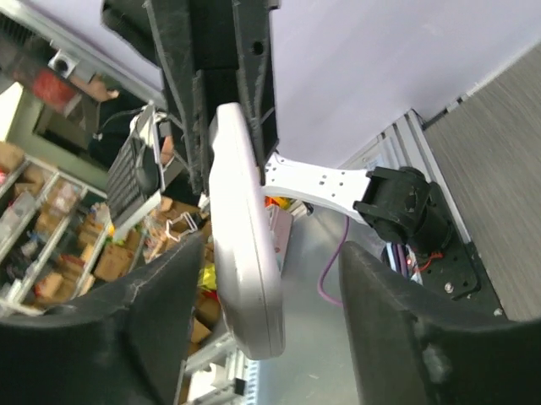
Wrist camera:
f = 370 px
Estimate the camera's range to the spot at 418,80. approx. 684 mm
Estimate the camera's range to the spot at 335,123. approx. 765 mm
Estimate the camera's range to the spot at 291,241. approx. 852 mm
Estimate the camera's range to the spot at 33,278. approx. 3235 mm
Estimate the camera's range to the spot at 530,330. approx. 41 mm
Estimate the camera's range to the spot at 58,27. approx. 641 mm
